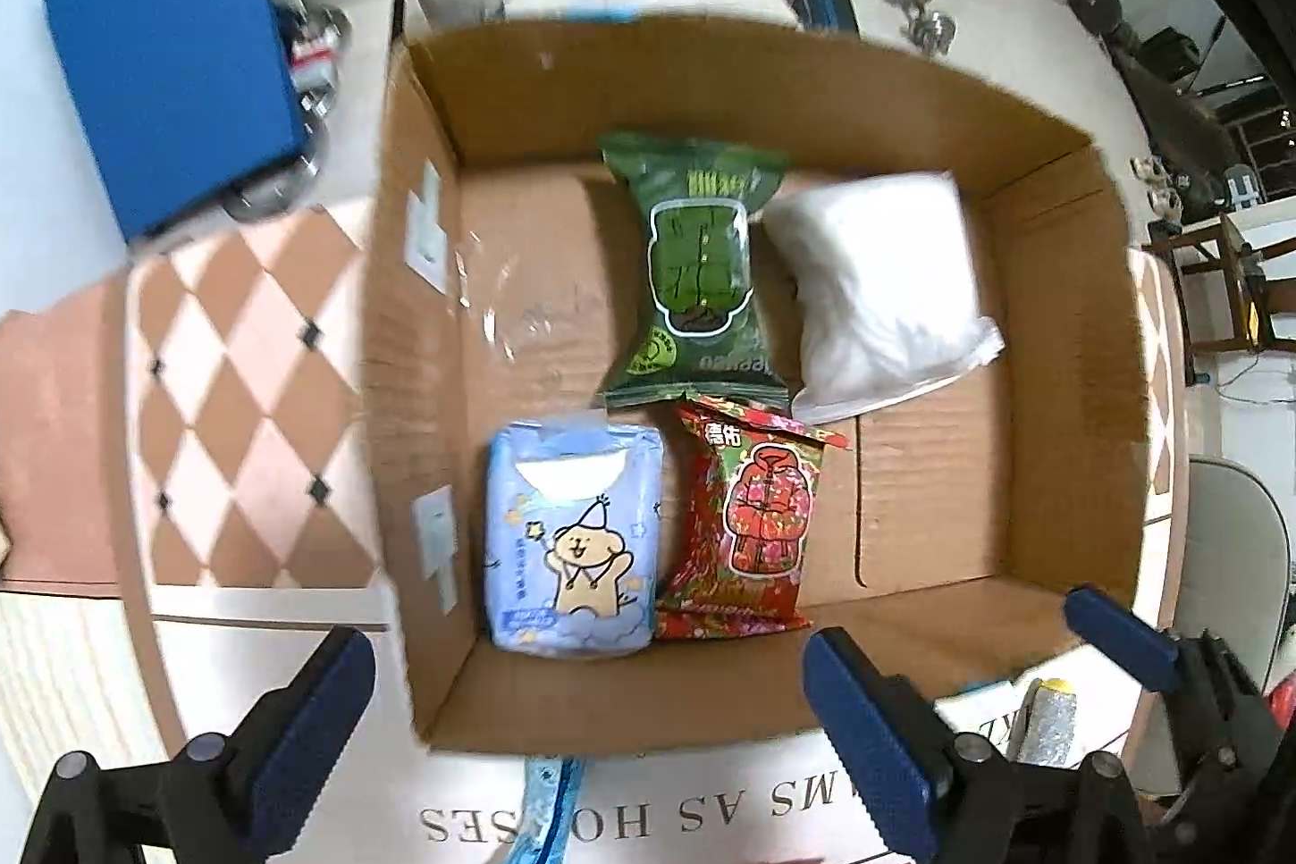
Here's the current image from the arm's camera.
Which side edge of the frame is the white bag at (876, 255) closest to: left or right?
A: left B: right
B: right

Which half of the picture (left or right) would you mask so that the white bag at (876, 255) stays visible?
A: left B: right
A: left

